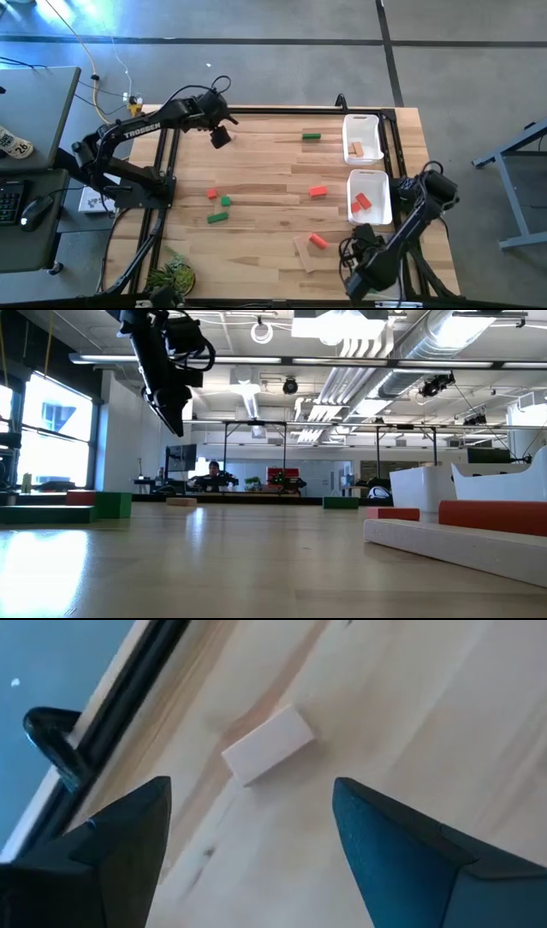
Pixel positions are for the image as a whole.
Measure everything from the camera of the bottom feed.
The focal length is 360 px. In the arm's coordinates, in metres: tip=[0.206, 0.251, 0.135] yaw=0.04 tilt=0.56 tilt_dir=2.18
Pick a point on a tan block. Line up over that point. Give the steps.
Tan block: pixel (269, 744)
Going straight down, the gripper lands at: (310, 782)
Error right in the image ≈ -0.025 m
Error up in the image ≈ 0.026 m
Image right, in the arm's axes = (cos(yaw), sin(yaw)) = (cos(0.04), sin(0.04)) = (0.999, 0.040)
Image up, in the arm's axes = (-sin(yaw), cos(yaw)) = (-0.040, 0.999)
Move = error right * image right + error up * image up = -0.025 * (0.999, 0.040) + 0.026 * (-0.040, 0.999) = (-0.026, 0.025) m
New position = tip + move = (0.206, 0.251) + (-0.026, 0.025) = (0.180, 0.276) m
Length of the move = sqrt((-0.026)^2 + 0.025^2) = 0.036 m
Lined up before moving (within 0.02 m)? 0.036 >= 0.02, so no
